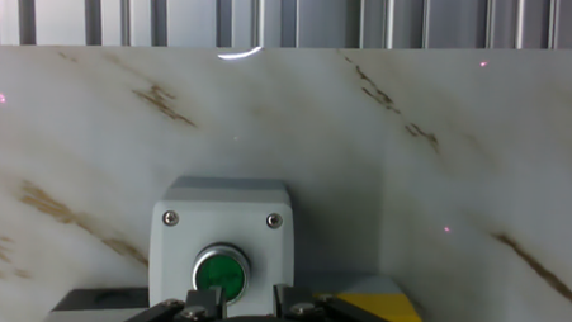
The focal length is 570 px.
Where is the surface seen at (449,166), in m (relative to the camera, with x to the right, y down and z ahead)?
(0.102, 0.003, 0.365)

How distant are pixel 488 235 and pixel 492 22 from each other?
0.133 meters

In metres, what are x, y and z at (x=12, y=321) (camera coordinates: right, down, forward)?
(-0.174, 0.102, 0.362)

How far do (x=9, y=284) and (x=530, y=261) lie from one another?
33.0cm

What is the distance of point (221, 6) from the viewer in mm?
345

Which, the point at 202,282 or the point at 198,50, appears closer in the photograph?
the point at 202,282

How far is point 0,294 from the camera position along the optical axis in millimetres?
359

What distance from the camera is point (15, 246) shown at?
356 millimetres

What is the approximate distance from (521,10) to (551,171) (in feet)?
0.334

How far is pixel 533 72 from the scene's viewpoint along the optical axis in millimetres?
360

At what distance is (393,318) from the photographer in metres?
0.280

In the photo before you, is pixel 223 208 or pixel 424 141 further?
pixel 424 141

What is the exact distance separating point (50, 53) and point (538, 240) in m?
0.326

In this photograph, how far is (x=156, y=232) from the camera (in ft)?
0.943

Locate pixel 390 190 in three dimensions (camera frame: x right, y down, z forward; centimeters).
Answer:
(6.5, 1.9, 36.5)

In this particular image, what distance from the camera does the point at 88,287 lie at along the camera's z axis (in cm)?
36.2

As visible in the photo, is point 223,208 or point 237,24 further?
point 237,24

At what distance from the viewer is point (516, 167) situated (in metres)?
0.368

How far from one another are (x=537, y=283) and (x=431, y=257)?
70 millimetres

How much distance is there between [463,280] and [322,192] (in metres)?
0.107

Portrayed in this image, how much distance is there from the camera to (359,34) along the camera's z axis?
0.353 meters
